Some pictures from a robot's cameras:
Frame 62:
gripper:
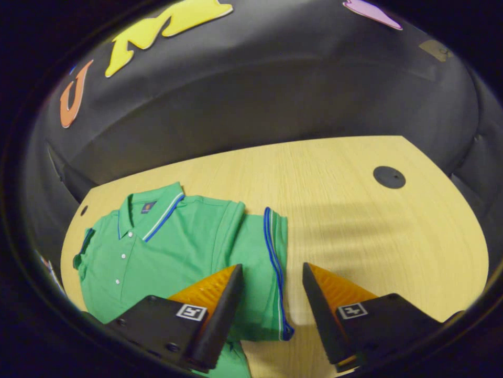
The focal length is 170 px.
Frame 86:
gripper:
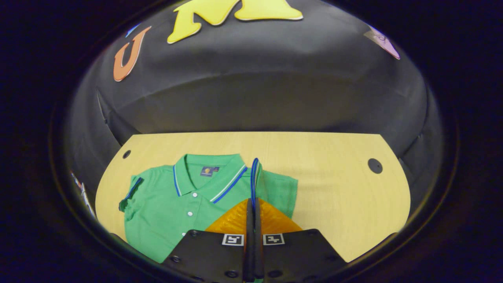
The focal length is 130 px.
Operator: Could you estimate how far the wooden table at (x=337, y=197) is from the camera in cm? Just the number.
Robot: 18
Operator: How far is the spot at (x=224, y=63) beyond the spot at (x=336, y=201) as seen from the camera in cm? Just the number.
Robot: 5
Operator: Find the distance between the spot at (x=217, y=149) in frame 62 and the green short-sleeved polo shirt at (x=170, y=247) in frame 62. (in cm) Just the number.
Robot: 25
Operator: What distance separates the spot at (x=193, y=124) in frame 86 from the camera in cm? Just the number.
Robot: 37
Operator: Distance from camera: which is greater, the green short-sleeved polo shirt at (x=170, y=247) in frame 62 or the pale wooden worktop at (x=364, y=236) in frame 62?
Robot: green short-sleeved polo shirt
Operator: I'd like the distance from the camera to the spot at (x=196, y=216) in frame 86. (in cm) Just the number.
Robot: 17
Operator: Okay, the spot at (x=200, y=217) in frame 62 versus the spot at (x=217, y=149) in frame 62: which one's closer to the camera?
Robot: spot at (x=200, y=217) in frame 62
